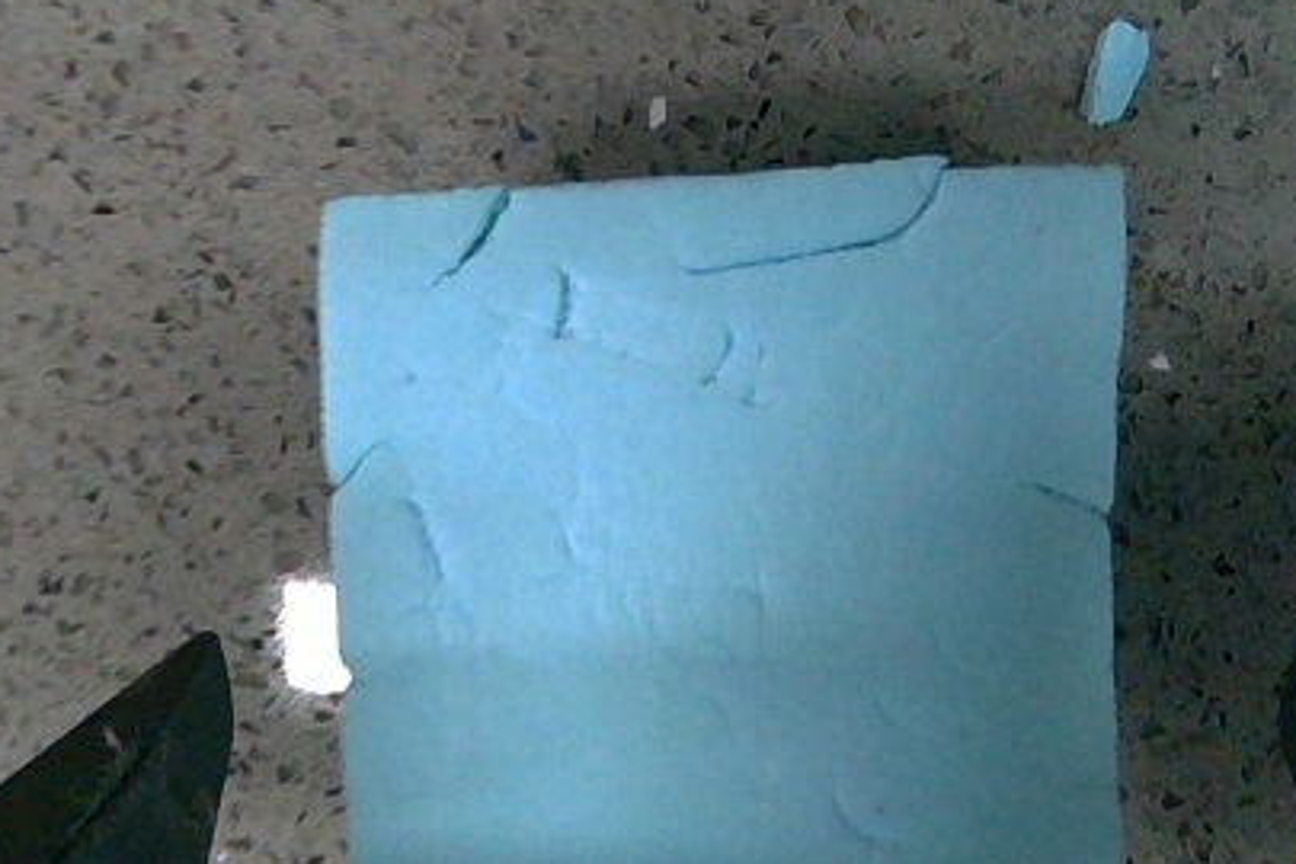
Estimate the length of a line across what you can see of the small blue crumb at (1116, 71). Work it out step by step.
Actual span ≈ 1.1 cm
Endpoints: (1099, 125), (1132, 24)
Span in the image = √((1132 - 1099)² + (125 - 24)²) = 106 px
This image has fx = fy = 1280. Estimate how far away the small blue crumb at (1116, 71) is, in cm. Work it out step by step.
Depth = focal length × actual span / span in the image = 1280 × 1.1 / 106 = 13.3 cm
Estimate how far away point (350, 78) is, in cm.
14.3
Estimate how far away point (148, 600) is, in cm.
15.1
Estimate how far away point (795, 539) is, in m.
0.088
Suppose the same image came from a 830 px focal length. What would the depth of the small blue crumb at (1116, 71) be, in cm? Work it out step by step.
Depth = focal length × actual span / span in the image = 830 × 1.1 / 106 = 8.6 cm
